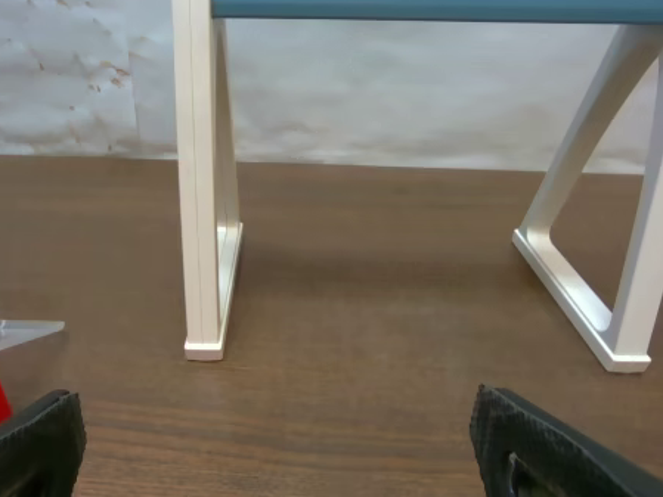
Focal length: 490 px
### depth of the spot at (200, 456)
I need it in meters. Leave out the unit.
0.266

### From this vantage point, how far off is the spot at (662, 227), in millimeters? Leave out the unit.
310

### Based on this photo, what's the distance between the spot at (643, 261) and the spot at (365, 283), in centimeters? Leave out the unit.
19.0

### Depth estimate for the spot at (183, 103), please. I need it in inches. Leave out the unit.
10.6

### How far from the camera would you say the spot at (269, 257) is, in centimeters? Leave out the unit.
43.5

